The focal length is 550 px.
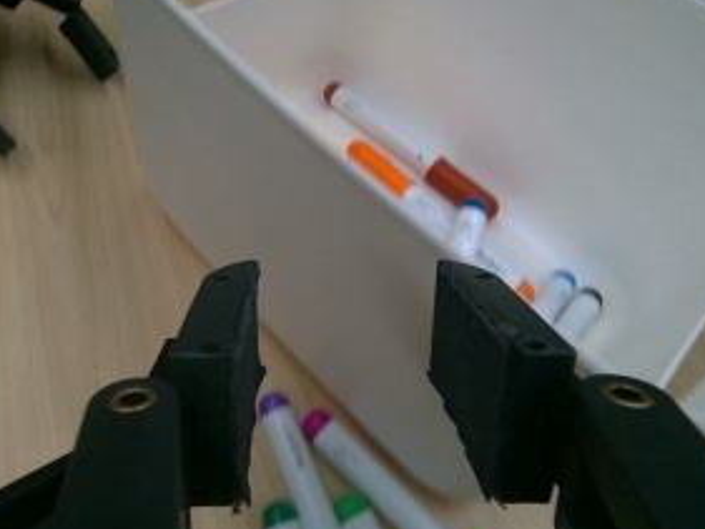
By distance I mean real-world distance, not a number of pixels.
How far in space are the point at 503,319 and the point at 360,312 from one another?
0.346ft

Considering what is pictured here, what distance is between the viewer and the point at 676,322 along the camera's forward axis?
0.255 m

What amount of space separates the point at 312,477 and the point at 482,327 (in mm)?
167

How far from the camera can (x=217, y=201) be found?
0.713 feet

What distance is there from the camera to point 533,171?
0.320 m

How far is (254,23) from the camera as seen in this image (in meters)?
0.288

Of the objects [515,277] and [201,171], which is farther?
[515,277]

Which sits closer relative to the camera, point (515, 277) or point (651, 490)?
point (651, 490)

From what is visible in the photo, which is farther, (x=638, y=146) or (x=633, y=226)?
(x=633, y=226)

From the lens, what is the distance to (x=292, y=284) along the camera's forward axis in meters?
0.211

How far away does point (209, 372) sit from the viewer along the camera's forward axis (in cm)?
7.1

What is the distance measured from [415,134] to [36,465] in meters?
0.273

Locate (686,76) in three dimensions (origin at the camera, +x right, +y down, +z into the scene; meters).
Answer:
(0.143, -0.081, 0.248)

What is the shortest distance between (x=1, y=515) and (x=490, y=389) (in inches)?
2.53

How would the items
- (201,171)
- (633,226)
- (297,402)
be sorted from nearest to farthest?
(201,171) → (297,402) → (633,226)

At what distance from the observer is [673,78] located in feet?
0.825

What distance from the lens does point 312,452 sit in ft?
0.799

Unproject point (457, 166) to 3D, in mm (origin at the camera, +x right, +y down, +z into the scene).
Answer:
(65, -61, 350)

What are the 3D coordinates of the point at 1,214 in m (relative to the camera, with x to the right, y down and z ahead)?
(-0.185, -0.027, 0.270)

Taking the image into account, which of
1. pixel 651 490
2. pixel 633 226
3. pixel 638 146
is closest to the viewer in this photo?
pixel 651 490

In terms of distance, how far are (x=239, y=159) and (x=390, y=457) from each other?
15.3 cm

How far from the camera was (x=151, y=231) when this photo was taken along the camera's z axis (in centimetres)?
28.5
